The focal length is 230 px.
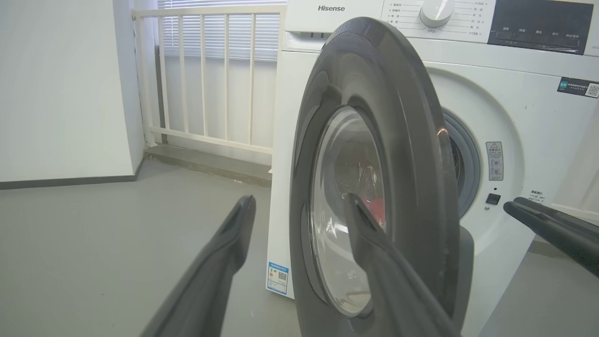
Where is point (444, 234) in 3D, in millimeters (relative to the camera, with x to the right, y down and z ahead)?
(69, 34, 106)

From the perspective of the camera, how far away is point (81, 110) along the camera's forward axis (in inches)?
46.00

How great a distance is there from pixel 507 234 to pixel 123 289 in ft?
3.393

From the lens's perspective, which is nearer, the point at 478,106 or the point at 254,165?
the point at 478,106

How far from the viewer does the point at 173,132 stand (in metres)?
1.598

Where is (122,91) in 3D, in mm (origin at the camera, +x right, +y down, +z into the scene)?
(-974, -391, 1226)

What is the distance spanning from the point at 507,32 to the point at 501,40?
0.044 feet

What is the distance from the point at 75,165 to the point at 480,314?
1896 millimetres

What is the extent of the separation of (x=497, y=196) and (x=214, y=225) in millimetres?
1020

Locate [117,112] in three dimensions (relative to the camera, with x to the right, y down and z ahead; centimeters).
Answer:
(-101.4, -27.6, 123.6)

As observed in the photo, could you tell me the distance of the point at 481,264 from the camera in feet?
1.545

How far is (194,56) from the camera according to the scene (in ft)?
4.374

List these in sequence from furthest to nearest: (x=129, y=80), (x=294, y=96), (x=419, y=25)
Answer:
(x=129, y=80) → (x=294, y=96) → (x=419, y=25)

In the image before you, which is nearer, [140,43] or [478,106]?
[478,106]

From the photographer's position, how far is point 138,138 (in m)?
1.492

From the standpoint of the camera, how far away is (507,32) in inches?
14.08

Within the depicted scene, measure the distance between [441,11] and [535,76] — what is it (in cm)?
19.7

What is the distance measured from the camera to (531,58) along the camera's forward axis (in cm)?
36.2

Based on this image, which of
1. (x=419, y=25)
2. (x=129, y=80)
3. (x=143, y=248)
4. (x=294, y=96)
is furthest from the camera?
(x=129, y=80)

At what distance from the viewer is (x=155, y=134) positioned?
167.7cm

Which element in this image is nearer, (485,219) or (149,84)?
(485,219)

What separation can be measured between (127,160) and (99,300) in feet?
3.066

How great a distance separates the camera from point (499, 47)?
0.370 metres
